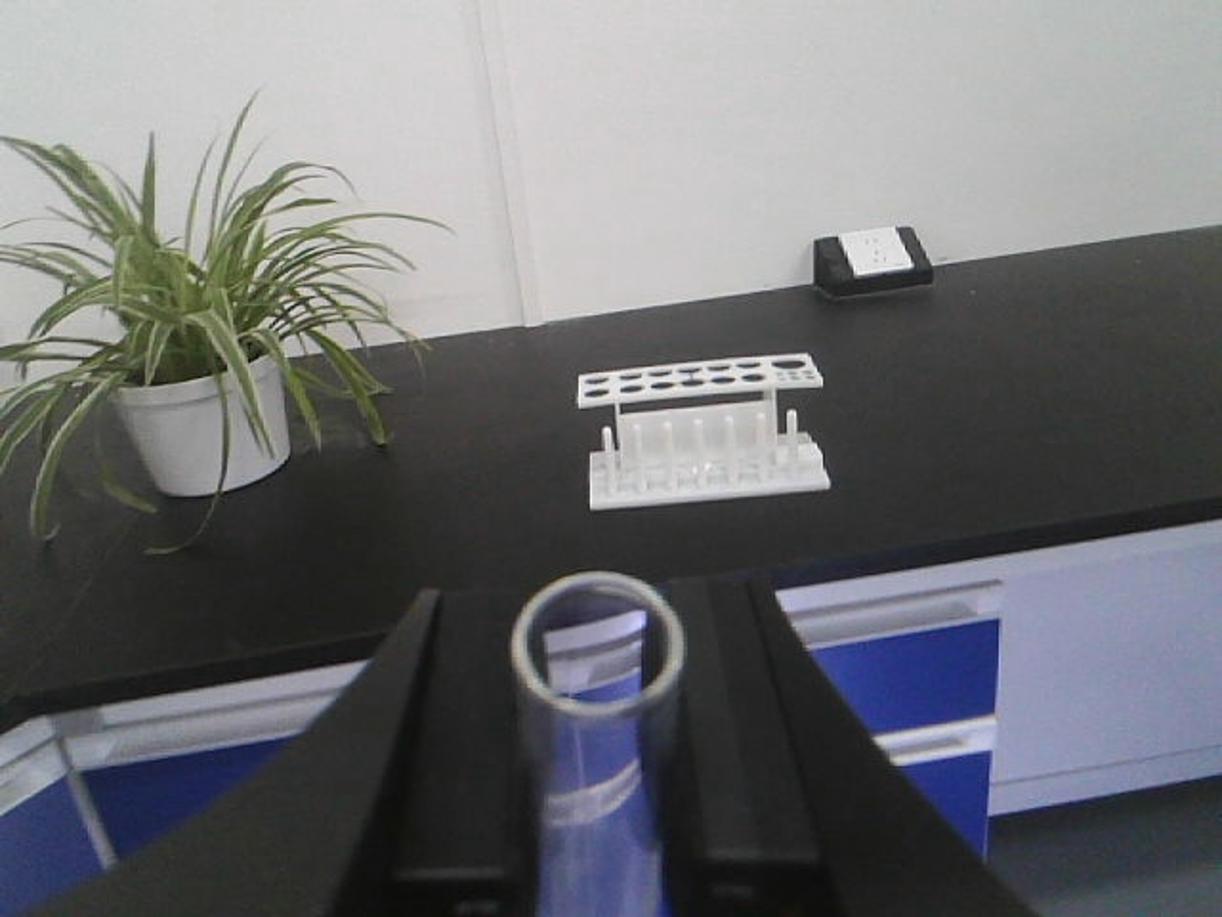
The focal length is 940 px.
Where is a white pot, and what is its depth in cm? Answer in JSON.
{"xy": [176, 425], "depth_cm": 92.9}
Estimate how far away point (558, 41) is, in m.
1.264
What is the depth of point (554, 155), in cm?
132.2
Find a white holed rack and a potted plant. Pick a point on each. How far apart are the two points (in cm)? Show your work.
White holed rack: at (718, 447), depth: about 89.2 cm
Potted plant: at (210, 306), depth: about 90.0 cm
Gap in the image plane: about 50.0 cm
Depth gap = 90.0 - 89.2 = 0.8 cm
Total distance = sqrt(gap in the image plane^2 + depth gap^2) = sqrt(50.0^2 + 0.8^2) = 50.0 cm
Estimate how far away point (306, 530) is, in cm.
88.4
